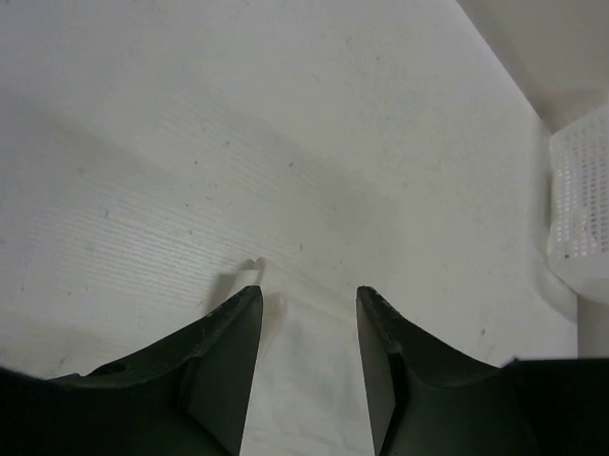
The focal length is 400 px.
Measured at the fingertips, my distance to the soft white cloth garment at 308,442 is 19.2 cm.
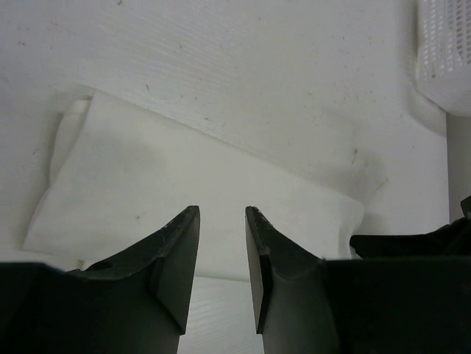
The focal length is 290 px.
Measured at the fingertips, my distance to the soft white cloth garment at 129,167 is 9.9 cm.
